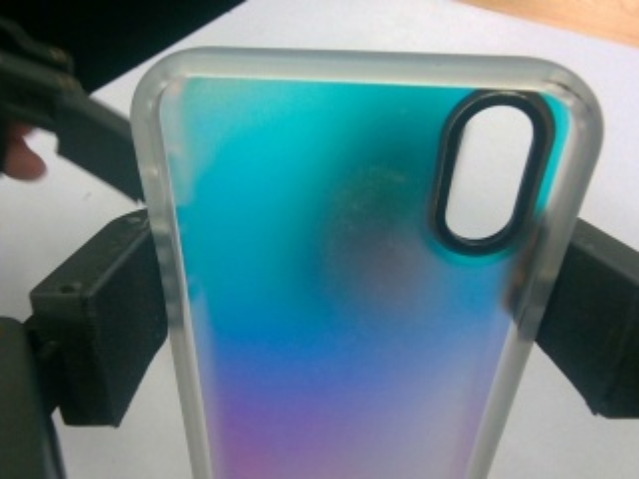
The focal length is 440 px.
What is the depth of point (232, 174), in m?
0.071
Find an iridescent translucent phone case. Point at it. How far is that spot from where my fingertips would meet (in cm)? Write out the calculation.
Where the fingertips would meet: pixel (343, 264), depth ≈ 11.2 cm
Iridescent translucent phone case: pixel (356, 270), depth ≈ 7.2 cm
Ahead = object depth - fingertip depth = 7.2 - 11.2 = -4.0 cm
Right of the fingertips ≈ -0.1 cm
Down from the fingertips ≈ -0.1 cm
Distance = √(ahead² + right² + down²) = √((-4.0)² + (-0.1)² + (-0.1)²) = 4.0 cm
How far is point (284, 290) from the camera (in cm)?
7.5
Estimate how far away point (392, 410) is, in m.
0.087
